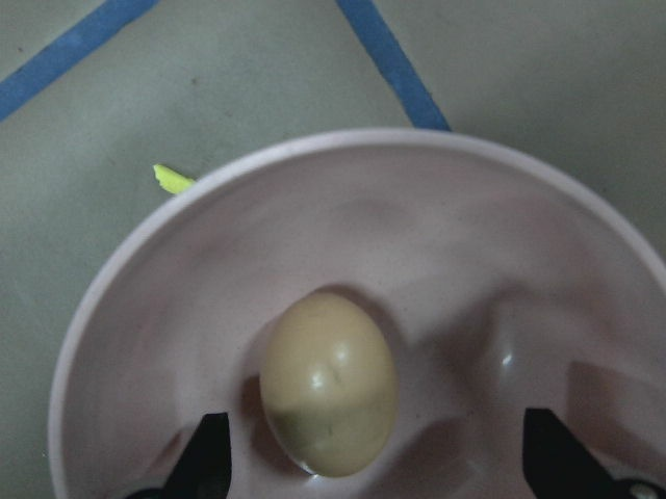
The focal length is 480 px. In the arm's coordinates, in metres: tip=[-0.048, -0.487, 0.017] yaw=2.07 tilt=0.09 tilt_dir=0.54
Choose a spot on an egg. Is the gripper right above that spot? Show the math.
Egg: pixel (327, 384)
Going straight down, the gripper lands at: (373, 423)
Gap right in the image ≈ -0.015 m
Gap up in the image ≈ 0.022 m
Image right, in the arm's axes = (cos(yaw), sin(yaw)) = (cos(2.07), sin(2.07)) = (-0.479, 0.878)
Image up, in the arm's axes = (-sin(yaw), cos(yaw)) = (-0.878, -0.479)
Move = gap right × image right + gap up × image up = -0.015 × (-0.479, 0.878) + 0.022 × (-0.878, -0.479) = (-0.012, -0.024) m
New position = tip + move = (-0.048, -0.487) + (-0.012, -0.024) = (-0.060, -0.511) m
Length of the move = √((-0.012)² + (-0.024)²) = 0.027 m
Lined up (within 0.02 m)? 0.027 ≥ 0.02, so no
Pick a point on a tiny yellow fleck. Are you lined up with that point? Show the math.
Tiny yellow fleck: pixel (172, 180)
Going straight down, the gripper lands at: (373, 423)
Gap right in the image ≈ -0.068 m
Gap up in the image ≈ 0.080 m
Image right, in the arm's axes = (cos(yaw), sin(yaw)) = (cos(2.07), sin(2.07)) = (-0.479, 0.878)
Image up, in the arm's axes = (-sin(yaw), cos(yaw)) = (-0.878, -0.479)
Move = gap right × image right + gap up × image up = -0.068 × (-0.479, 0.878) + 0.080 × (-0.878, -0.479) = (-0.038, -0.098) m
New position = tip + move = (-0.048, -0.487) + (-0.038, -0.098) = (-0.086, -0.585) m
Length of the move = √((-0.038)² + (-0.098)²) = 0.105 m
Lined up (within 0.02 m)? 0.105 ≥ 0.02, so no
